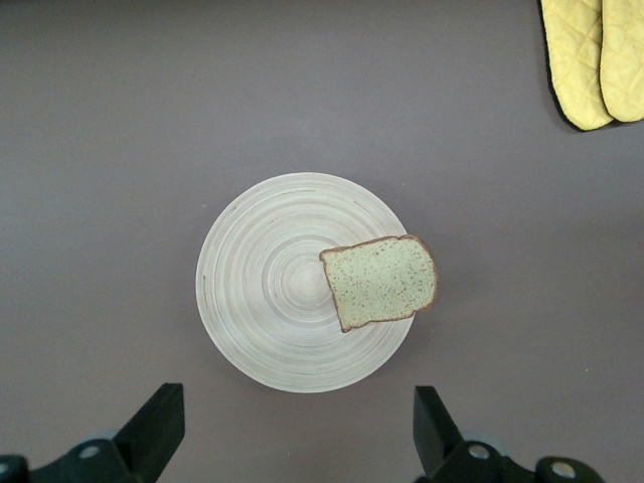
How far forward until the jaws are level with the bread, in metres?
0.343 meters in the pointing direction.
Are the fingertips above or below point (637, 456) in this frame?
The fingertips appear above point (637, 456) in the frame.
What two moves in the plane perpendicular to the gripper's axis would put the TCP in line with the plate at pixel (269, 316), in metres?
You'd move 0.069 meters to the left and 0.070 meters down.
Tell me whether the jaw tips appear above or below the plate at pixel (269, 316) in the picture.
The jaw tips appear below the plate at pixel (269, 316) in the picture.
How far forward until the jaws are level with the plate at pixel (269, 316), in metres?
0.378 meters in the pointing direction.
